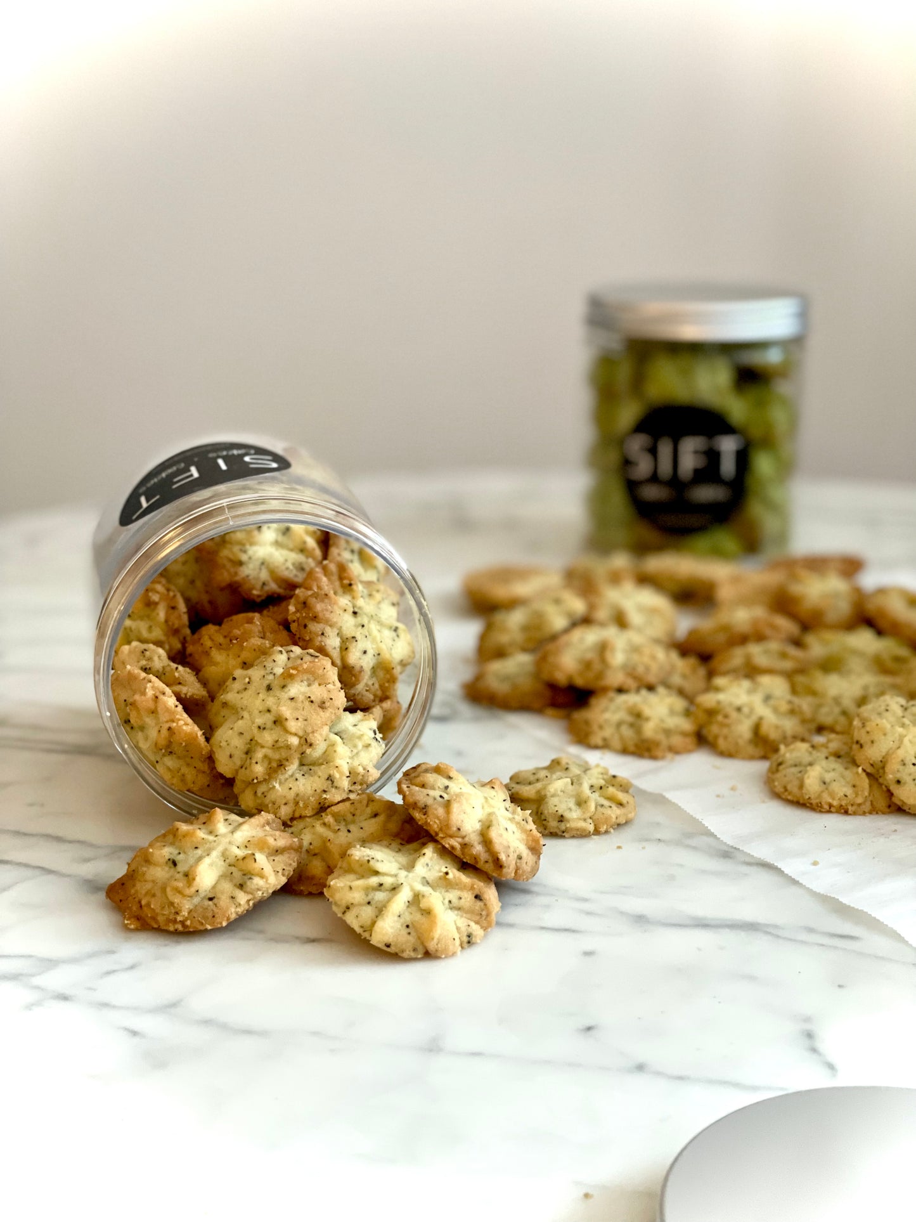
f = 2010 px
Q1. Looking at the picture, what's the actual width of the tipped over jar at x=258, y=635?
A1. 8.8 centimeters

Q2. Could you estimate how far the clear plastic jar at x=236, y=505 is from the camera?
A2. 51.8 centimeters

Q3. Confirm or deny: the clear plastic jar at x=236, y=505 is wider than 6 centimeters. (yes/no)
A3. yes

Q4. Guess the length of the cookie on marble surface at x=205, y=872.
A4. 4.6 centimeters

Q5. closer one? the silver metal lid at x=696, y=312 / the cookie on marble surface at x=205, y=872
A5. the cookie on marble surface

